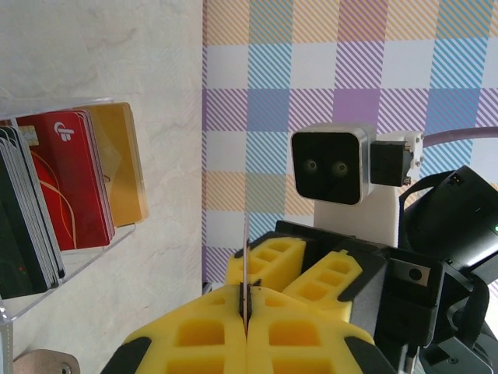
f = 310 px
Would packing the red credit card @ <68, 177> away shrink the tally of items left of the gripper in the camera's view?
yes
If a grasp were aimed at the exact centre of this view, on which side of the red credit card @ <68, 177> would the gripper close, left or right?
right
